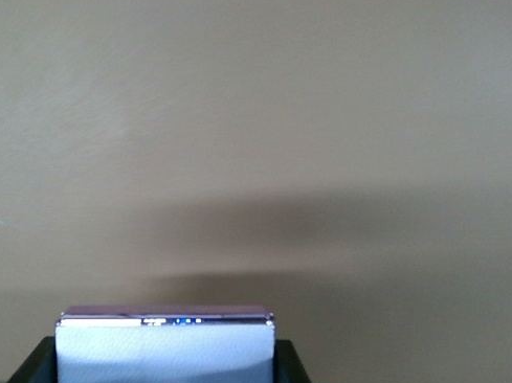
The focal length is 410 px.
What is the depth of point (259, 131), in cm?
22.9
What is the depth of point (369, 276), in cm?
23.8
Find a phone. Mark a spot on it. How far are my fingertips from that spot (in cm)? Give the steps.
Where the fingertips would meet: pixel (171, 354), depth ~ 16.4 cm
Phone: pixel (159, 380), depth ~ 13.6 cm
Ahead = object depth - fingertip depth = 13.6 - 16.4 = -2.8 cm
Right of the fingertips ~ -0.2 cm
Down from the fingertips ~ -0.1 cm
Straight-line distance = sqrt(ahead**2 + right**2 + down**2) = sqrt((-2.8)**2 + (-0.2)**2 + (-0.1)**2) = 2.8 cm
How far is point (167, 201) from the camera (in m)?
0.233
